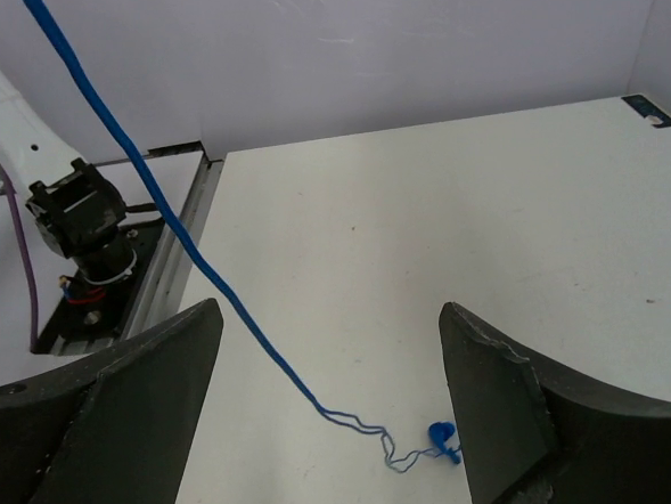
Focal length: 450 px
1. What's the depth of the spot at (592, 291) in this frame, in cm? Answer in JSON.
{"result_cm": 44.1}
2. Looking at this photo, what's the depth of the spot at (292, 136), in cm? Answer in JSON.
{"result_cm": 79.7}
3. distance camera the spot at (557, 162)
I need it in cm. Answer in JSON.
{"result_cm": 61.0}
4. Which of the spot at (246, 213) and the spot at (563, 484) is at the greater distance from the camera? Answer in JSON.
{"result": "spot at (246, 213)"}
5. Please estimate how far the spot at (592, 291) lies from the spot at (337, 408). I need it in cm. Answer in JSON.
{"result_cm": 28.1}
